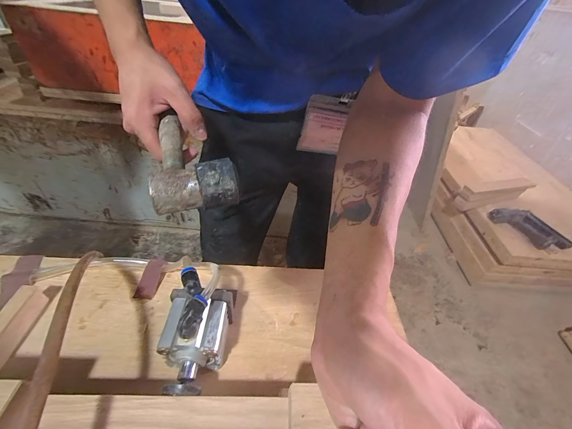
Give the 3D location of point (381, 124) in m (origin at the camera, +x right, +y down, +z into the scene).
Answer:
(0.097, -0.093, 0.267)

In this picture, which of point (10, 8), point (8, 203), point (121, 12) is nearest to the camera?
point (121, 12)

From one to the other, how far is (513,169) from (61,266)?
2.26m

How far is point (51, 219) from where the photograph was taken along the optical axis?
1.37 m

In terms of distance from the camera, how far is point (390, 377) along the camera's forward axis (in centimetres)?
12.8

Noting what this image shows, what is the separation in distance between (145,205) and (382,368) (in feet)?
4.55

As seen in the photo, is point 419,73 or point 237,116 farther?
point 237,116

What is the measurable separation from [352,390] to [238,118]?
1.287 feet

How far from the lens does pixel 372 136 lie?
0.880 ft

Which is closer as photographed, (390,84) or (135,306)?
(390,84)

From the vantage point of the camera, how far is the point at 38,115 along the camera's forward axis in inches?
40.40

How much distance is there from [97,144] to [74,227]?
1.745ft

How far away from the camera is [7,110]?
102.5 centimetres

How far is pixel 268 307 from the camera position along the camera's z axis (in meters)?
0.31

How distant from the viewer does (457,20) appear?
205mm

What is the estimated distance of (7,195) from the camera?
1.39 m

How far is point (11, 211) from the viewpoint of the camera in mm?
1486

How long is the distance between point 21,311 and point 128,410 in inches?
6.64

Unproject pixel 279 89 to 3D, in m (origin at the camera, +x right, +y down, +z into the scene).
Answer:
(-0.008, -0.168, 0.351)

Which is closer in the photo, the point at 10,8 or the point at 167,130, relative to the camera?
the point at 167,130

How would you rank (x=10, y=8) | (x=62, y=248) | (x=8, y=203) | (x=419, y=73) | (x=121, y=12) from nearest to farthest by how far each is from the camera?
1. (x=419, y=73)
2. (x=121, y=12)
3. (x=10, y=8)
4. (x=62, y=248)
5. (x=8, y=203)

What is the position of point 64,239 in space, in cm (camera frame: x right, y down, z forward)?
(-111.2, 12.5, 130.8)

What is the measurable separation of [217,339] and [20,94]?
1.42 metres
